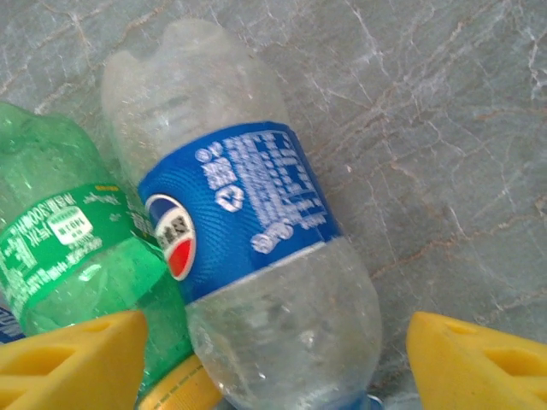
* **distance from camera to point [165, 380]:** 0.11 m.
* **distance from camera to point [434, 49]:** 0.13 m.
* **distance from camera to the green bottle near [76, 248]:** 0.11 m.
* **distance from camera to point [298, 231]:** 0.08 m.
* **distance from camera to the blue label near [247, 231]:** 0.08 m.
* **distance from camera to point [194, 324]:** 0.09 m.
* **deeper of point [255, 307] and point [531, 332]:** Point [531, 332].
